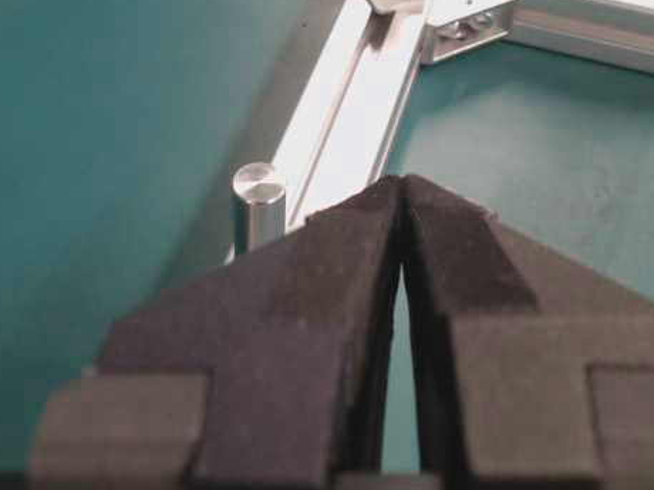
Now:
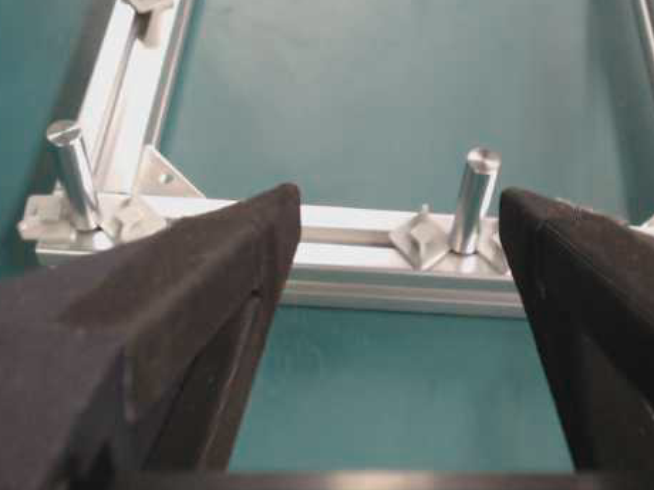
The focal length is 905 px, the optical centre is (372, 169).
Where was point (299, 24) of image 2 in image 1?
hidden
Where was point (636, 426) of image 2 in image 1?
on the gripper
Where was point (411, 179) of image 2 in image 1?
out of view
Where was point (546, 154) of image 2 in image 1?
out of view
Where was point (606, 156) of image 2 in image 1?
out of view
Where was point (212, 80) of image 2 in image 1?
out of view
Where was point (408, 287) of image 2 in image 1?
out of view
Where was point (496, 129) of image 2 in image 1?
out of view
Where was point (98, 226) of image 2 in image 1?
out of view
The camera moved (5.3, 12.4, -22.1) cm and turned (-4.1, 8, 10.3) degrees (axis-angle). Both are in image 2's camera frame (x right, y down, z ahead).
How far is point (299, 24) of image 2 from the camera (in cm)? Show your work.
Match in image 1: hidden, so can't triangulate
Depth ≈ 47.5 cm
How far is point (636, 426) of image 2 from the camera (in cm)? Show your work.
Match in image 1: it moves with the camera, so can't triangulate
Depth ≈ 11.0 cm
